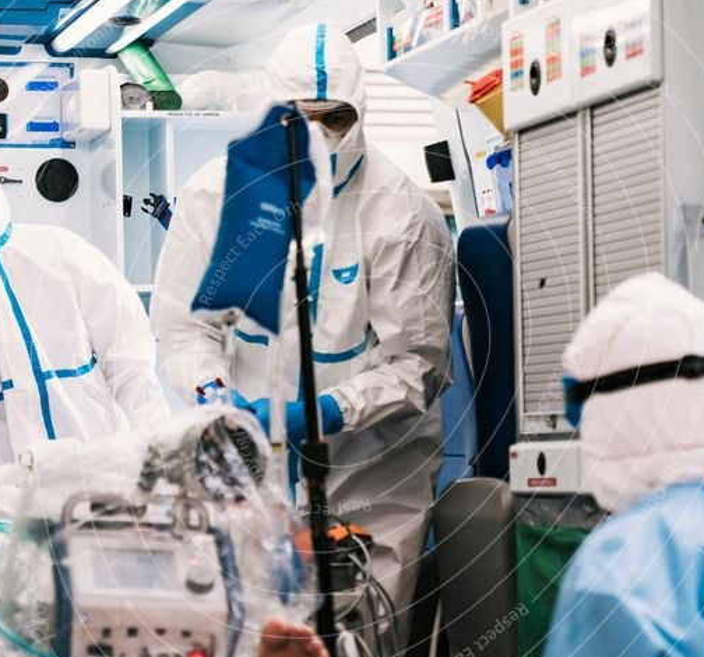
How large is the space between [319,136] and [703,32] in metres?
0.85

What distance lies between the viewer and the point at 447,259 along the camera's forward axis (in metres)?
3.55

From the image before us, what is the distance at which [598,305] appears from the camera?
106 inches

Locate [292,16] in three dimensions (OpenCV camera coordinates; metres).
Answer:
(-0.15, -0.78, 3.70)

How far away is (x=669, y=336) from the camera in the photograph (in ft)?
7.79

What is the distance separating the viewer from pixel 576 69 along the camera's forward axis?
309cm

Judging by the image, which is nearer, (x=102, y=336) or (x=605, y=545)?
(x=605, y=545)

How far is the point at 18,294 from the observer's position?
3766 millimetres

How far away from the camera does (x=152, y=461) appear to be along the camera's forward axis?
2650 millimetres

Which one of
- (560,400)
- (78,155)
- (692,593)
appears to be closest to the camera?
(692,593)

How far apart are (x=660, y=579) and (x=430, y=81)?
2.33 m

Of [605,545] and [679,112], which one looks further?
[679,112]

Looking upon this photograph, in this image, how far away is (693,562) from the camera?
2165mm

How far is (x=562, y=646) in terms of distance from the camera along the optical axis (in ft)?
7.11

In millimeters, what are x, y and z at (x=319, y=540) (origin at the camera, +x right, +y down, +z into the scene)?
(-67, 430, 2943)

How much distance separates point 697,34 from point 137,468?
4.55ft

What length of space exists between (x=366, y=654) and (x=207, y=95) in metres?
1.32

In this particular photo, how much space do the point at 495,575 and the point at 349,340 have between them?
2.07ft

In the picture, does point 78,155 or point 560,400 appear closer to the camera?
point 560,400

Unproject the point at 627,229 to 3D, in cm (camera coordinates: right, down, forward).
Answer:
(56, -20, 296)

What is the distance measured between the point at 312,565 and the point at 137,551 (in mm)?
419

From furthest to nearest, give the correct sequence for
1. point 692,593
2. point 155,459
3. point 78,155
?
point 78,155 → point 155,459 → point 692,593

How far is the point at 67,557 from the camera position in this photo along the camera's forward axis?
2541 mm
